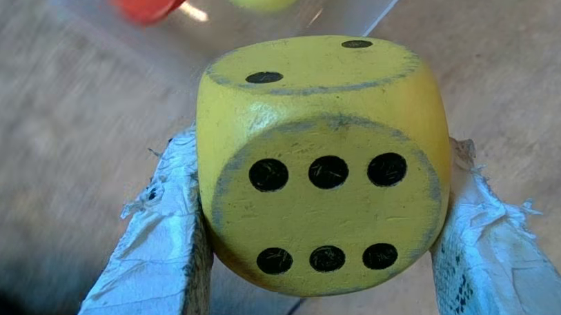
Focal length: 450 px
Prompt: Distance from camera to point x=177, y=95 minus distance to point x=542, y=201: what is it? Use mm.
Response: around -152 millimeters

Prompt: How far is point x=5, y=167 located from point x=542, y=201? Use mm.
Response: around 595 millimeters

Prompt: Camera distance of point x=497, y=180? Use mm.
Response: around 514 millimeters

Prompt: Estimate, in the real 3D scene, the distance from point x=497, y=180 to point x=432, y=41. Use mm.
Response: around 204 millimeters

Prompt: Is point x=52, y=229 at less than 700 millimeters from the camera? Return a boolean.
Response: true

